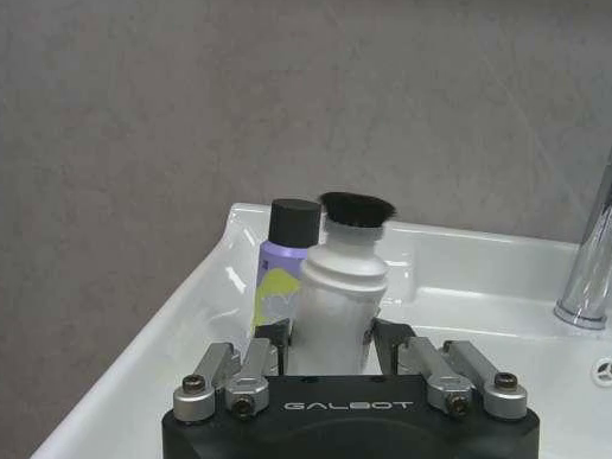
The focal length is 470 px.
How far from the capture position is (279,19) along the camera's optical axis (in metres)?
0.500

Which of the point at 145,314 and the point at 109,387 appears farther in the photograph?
the point at 145,314

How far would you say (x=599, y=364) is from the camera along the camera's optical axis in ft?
1.464

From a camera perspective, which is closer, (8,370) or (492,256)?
(492,256)

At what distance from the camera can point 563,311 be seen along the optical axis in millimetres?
495

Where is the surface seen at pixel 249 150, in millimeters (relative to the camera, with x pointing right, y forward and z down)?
(-64, 535, -91)

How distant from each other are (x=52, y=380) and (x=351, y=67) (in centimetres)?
55.3

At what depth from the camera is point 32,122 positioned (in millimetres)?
539

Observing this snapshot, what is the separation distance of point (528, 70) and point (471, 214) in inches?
6.59

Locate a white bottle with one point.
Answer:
(337, 299)

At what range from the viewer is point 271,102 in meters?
0.521

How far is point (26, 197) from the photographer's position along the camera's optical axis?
22.10 inches

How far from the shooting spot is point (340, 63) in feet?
1.668

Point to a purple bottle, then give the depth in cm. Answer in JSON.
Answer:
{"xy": [281, 266], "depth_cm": 30.0}

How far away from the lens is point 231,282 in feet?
1.447

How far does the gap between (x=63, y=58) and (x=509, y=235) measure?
1.801ft

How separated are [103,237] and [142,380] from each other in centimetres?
36.1

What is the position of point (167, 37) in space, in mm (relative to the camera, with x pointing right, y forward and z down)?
(-151, 509, -210)

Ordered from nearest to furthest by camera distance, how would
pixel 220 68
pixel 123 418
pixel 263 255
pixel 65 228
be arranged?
pixel 123 418, pixel 263 255, pixel 220 68, pixel 65 228
